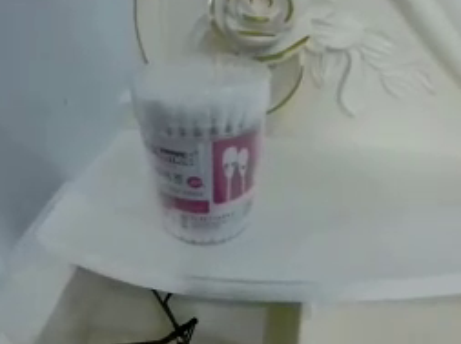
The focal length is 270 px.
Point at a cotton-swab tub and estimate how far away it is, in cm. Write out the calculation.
Location: (204, 155)
Edges: (146, 149), (259, 149)
Size in the image = 259 - 146 = 113 px
Physical size ≈ 4.6 cm
Distance from the camera = focal length × physical size / size in the image = 270 × 4.6 / 113 = 11.0 cm
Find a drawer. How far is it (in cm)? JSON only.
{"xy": [70, 313], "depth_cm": 15.5}
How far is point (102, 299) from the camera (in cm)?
19.2
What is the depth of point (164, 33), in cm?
16.6
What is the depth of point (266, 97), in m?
0.10
